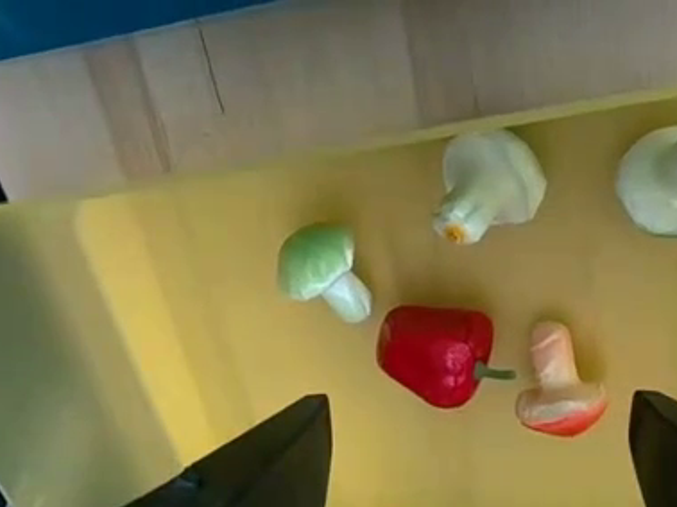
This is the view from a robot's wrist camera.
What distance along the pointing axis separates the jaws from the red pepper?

6.9 cm

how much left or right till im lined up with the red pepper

left 0.8 cm

